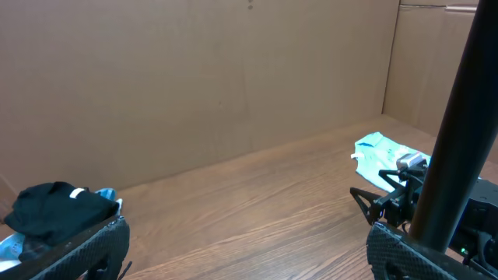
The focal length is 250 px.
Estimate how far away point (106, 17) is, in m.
0.676
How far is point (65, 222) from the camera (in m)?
0.632
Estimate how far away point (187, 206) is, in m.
0.815
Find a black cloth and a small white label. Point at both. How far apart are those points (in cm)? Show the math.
Black cloth: pixel (50, 216), depth ~ 65.4 cm
Small white label: pixel (78, 190), depth ~ 73.4 cm
Gap across the image ~ 5.7 cm
Depth gap = 73.4 - 65.4 = 8.0 cm
Straight-line distance = sqrt(gap across the image**2 + depth gap**2) = sqrt(5.7**2 + 8.0**2) = 9.8 cm
